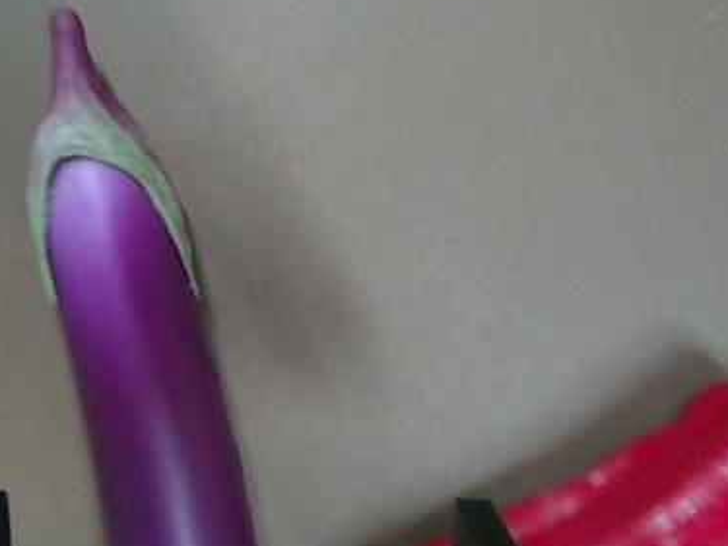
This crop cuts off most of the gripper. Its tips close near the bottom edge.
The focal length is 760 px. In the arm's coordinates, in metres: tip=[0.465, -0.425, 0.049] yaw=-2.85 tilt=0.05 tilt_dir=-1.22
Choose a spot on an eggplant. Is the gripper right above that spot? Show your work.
Eggplant: pixel (148, 366)
Where the gripper would land: (238, 507)
Offset right in the picture ≈ -0.021 m
Offset up in the picture ≈ 0.035 m
Picture right, in the arm's axes = (cos(yaw), sin(yaw)) = (cos(-2.85), sin(-2.85)) = (-0.958, -0.287)
Picture up, in the arm's axes = (-sin(yaw), cos(yaw)) = (0.287, -0.958)
Move = offset right · picture right + offset up · picture up = -0.021 · (-0.958, -0.287) + 0.035 · (0.287, -0.958) = (0.030, -0.028) m
Target = tip + move = (0.465, -0.425) + (0.030, -0.028) = (0.495, -0.453) m
Length of the move = √(0.030² + (-0.028)²) = 0.041 m
Lined up (within 0.02 m)? 0.041 ≥ 0.02, so no
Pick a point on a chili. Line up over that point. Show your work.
Chili: pixel (622, 541)
Where the gripper would land: (238, 507)
Offset right in the picture ≈ 0.097 m
Offset up in the picture ≈ -0.012 m
Picture right, in the arm's axes = (cos(yaw), sin(yaw)) = (cos(-2.85), sin(-2.85)) = (-0.958, -0.287)
Picture up, in the arm's axes = (-sin(yaw), cos(yaw)) = (0.287, -0.958)
Move = offset right · picture right + offset up · picture up = 0.097 · (-0.958, -0.287) + (-0.012) · (0.287, -0.958) = (-0.096, -0.016) m
Target = tip + move = (0.465, -0.425) + (-0.096, -0.016) = (0.369, -0.441) m
Length of the move = √((-0.096)² + (-0.016)²) = 0.097 m
Lined up to begin with (within 0.02 m)? 0.097 ≥ 0.02, so no
